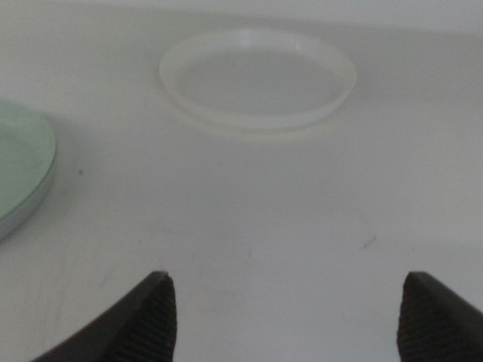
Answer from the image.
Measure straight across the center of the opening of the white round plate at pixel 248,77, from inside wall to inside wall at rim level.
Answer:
7 in
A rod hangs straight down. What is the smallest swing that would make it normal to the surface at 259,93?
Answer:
1 degree
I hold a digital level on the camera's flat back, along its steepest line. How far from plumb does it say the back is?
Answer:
42 degrees
